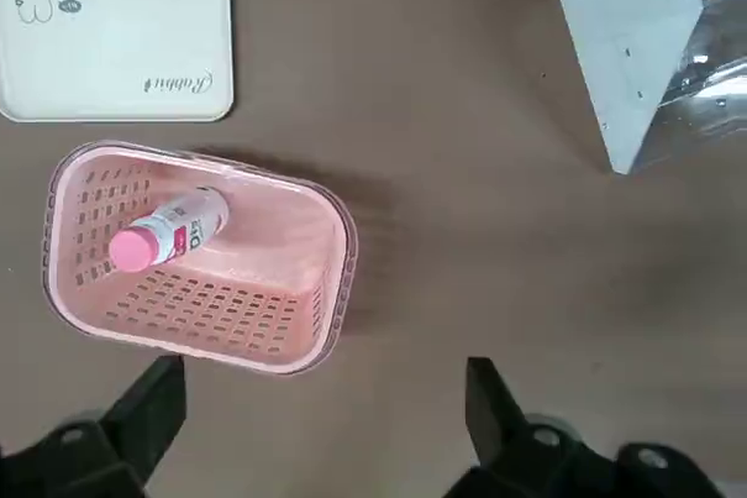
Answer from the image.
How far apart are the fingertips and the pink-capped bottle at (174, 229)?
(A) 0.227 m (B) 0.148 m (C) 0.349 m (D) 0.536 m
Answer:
C
